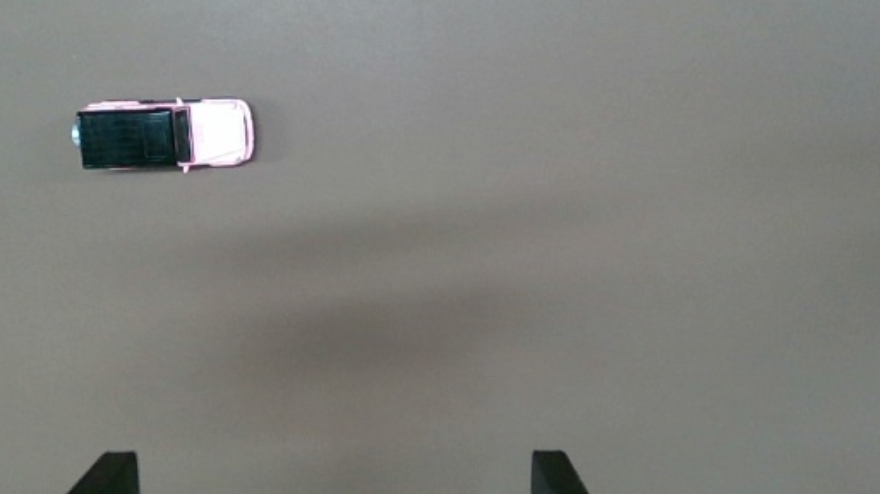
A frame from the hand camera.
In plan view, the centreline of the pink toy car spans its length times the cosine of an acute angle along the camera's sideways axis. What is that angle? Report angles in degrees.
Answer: 1
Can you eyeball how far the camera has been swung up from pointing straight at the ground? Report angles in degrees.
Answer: 16
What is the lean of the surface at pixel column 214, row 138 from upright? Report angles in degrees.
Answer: 75
